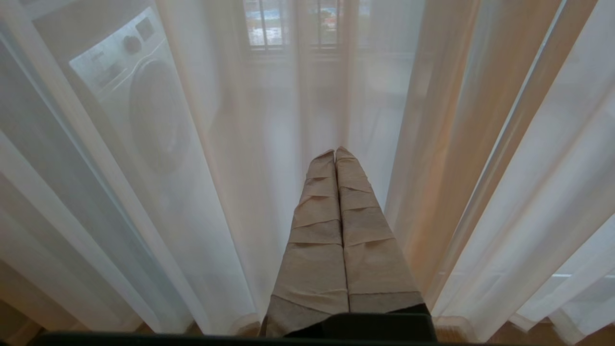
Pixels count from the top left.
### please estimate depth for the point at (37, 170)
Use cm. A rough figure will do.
about 62 cm

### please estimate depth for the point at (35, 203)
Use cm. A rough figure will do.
about 66 cm

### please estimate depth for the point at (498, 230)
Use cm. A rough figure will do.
about 67 cm

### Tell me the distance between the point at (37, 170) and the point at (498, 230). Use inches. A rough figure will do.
about 38 in

